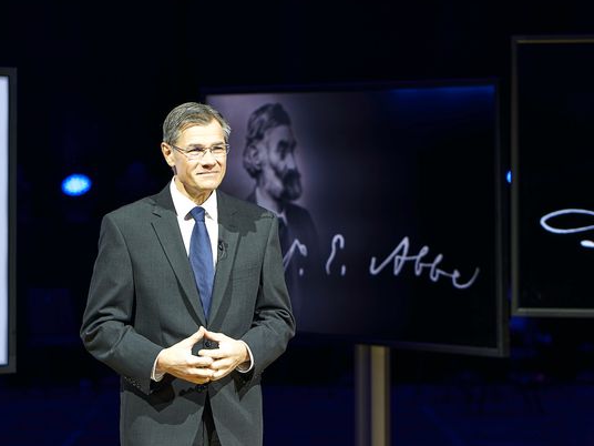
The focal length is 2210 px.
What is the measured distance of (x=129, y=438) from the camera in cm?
423

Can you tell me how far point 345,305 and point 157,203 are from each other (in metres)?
2.40

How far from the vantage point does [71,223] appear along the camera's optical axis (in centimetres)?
1749

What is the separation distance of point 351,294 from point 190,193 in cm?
238

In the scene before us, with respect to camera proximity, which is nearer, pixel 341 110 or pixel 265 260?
pixel 265 260

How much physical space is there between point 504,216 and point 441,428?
893 centimetres

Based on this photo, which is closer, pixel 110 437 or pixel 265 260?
pixel 265 260

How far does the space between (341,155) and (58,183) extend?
35.8 feet

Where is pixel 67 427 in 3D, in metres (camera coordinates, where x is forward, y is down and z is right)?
(15.04, 1.39, -1.56)

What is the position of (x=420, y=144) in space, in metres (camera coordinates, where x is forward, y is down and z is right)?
(6.43, -0.23, 0.36)

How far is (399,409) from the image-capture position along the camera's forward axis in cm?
1634

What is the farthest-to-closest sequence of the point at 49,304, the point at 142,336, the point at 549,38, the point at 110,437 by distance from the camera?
the point at 49,304 → the point at 110,437 → the point at 549,38 → the point at 142,336

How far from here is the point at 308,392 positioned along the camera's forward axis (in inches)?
702

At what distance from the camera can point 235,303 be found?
4279mm

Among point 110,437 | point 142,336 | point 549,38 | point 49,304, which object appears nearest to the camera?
point 142,336

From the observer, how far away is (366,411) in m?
6.88

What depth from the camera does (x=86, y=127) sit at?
676 inches

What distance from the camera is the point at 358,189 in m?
6.68

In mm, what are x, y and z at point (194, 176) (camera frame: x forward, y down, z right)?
(4216, -87, -195)

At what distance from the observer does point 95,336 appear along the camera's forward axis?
13.6 feet

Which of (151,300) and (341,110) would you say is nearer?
(151,300)

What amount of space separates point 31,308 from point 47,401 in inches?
29.6

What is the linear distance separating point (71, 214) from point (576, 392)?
433cm
